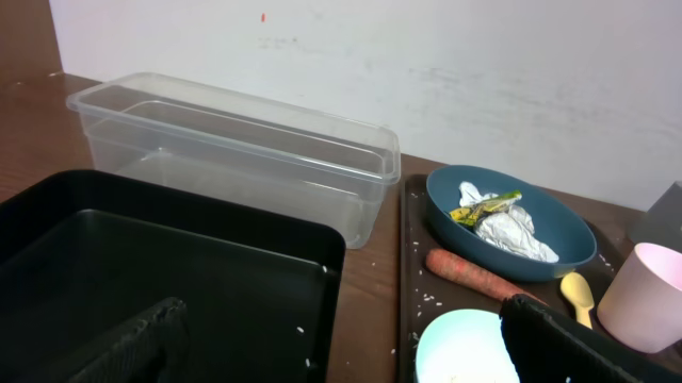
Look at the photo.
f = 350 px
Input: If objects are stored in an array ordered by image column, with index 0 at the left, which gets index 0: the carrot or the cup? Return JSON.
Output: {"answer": "the carrot"}
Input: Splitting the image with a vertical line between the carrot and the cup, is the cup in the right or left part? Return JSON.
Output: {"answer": "right"}
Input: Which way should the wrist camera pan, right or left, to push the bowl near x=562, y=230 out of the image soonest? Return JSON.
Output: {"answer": "left"}
